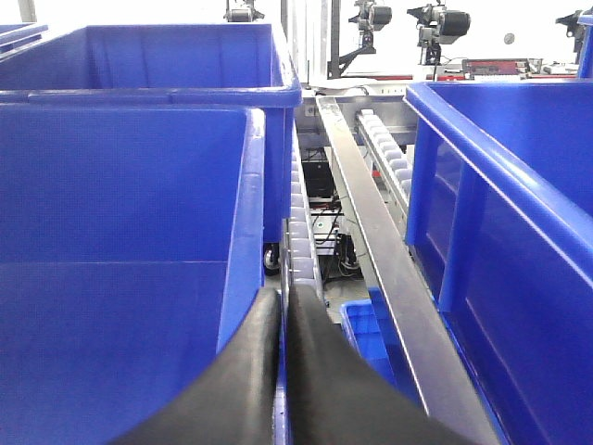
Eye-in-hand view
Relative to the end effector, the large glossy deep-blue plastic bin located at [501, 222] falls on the right.
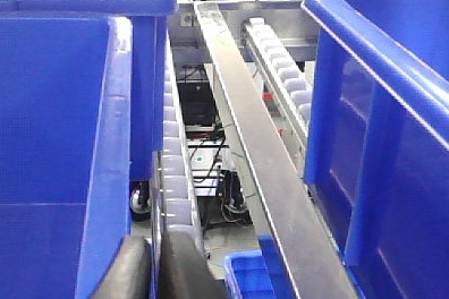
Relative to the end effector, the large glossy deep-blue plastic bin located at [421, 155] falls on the right.
